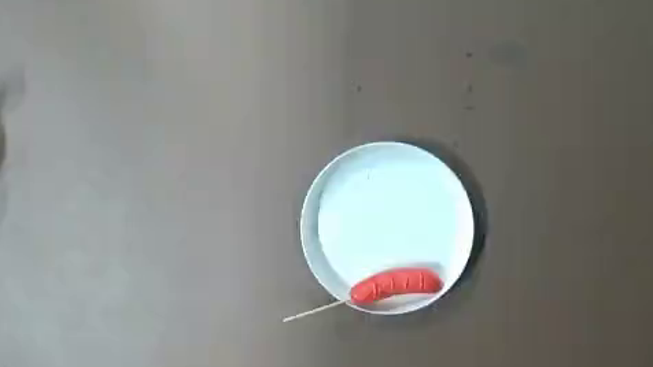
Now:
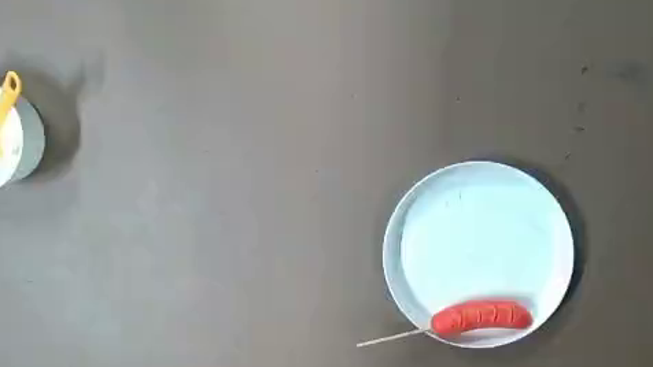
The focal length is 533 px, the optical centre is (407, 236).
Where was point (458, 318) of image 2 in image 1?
[374, 288]
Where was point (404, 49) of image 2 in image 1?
[305, 47]
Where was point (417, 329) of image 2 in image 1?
[338, 300]
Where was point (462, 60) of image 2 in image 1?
[359, 53]
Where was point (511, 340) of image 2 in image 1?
[423, 304]
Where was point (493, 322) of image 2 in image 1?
[406, 289]
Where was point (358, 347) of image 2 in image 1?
[285, 321]
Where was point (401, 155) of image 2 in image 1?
[310, 143]
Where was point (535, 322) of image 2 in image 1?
[445, 286]
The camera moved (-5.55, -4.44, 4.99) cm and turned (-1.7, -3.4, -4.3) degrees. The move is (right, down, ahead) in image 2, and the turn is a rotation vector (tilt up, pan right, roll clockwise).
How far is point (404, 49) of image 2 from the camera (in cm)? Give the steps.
Same point in image 1: (305, 47)
Lens distortion: small
Without the rotation = (305, 47) rotated by (1.7, 3.4, 4.3) degrees = (351, 25)
Parallax in x = 351 − 404 = -53 px
Pixels from centre = 351 − 407 = -56 px
Depth = (focal length × move right − pixels from centre × move ahead) ÷ parallax = (533 × (-5.55) − (-56) × 4.99) ÷ (-53) = (-2958.15 − (-279.44)) ÷ (-53) = -2678.71 ÷ (-53) = 50.5 cm
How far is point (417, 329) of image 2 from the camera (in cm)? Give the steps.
Same point in image 1: (338, 300)
Lens distortion: small
Without the rotation = (338, 300) rotated by (1.7, 3.4, 4.3) degrees = (366, 280)
Parallax in x = 366 − 417 = -51 px
Pixels from centre = 366 − 407 = -41 px
Depth = (focal length × move right − pixels from centre × move ahead) ÷ parallax = (533 × (-5.55) − (-41) × 4.99) ÷ (-51) = (-2958.15 − (-204.59)) ÷ (-51) = -2753.56 ÷ (-51) = 54.0 cm
